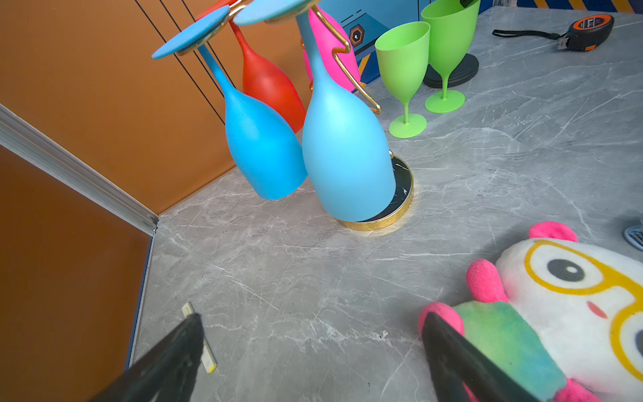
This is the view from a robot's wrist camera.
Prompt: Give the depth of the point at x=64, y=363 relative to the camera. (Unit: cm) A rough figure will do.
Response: 35 cm.

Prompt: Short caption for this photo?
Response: Colorful goblets and a plush toy on a gray surface

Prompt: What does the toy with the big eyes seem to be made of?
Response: It seems to be made of soft, plush fabric.

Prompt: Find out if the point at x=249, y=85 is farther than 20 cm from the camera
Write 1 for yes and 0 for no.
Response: 1

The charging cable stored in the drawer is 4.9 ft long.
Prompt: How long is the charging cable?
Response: The charging cable is 4.9 ft long.

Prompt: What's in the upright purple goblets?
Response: The upright goblets are green, not purple.

